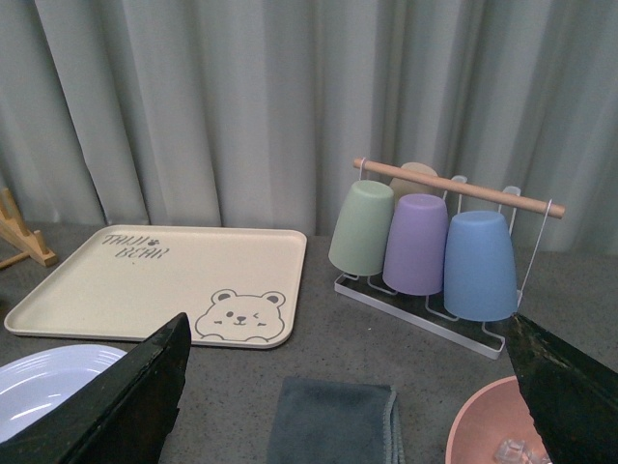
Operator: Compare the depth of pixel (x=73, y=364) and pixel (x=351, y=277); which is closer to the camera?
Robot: pixel (x=73, y=364)
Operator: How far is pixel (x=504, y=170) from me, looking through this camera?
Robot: 615 millimeters
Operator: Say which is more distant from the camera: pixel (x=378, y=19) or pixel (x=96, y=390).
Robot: pixel (x=378, y=19)
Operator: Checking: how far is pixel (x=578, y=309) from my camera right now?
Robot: 520 millimeters
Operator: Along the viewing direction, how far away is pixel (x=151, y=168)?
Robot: 672 millimeters
